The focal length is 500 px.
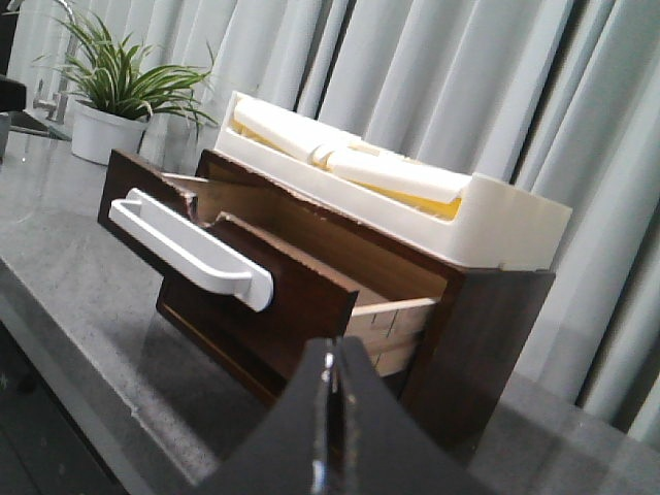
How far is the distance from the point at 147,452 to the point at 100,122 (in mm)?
1002

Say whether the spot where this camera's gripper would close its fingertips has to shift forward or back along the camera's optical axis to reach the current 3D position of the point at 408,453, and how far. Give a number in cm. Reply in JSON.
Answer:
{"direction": "back", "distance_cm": 4.8}

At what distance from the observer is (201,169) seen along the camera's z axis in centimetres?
58.6

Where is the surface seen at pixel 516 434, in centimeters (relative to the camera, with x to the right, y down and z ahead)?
(22.5, 24.5, 63.0)

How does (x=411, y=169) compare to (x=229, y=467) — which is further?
(x=411, y=169)

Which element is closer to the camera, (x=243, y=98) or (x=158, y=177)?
(x=158, y=177)

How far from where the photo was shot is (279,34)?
1246 mm

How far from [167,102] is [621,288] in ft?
3.78

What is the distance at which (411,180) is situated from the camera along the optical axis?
42.3 cm

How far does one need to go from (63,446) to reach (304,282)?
1.143 feet

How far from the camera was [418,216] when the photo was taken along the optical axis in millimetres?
415

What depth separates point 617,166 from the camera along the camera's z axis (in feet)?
2.61

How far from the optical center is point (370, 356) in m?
0.36

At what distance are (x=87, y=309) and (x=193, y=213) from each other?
0.23 meters

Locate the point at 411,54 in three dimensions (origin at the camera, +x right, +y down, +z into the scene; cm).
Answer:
(15.7, -36.7, 101.9)

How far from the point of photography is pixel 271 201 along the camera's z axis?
633 millimetres

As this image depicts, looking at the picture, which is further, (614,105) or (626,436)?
(614,105)

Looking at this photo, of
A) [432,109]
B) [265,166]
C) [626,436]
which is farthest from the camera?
[432,109]

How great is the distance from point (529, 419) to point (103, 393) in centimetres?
53.4

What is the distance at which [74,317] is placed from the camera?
21.22 inches

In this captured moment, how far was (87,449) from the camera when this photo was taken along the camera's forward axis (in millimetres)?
470

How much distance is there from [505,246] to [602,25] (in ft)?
1.93

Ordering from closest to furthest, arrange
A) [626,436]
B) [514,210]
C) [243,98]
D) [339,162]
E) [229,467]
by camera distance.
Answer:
[229,467]
[514,210]
[339,162]
[243,98]
[626,436]

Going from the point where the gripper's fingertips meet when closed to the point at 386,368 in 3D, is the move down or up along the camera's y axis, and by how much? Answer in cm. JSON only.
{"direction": "down", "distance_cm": 6.8}

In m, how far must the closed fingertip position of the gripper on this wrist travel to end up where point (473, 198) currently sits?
0.30

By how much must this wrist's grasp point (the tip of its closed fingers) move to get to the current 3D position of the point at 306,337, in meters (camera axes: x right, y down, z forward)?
(-0.018, 0.033, 0.209)

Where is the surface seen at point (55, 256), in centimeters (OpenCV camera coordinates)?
(-36.3, 2.5, 66.3)
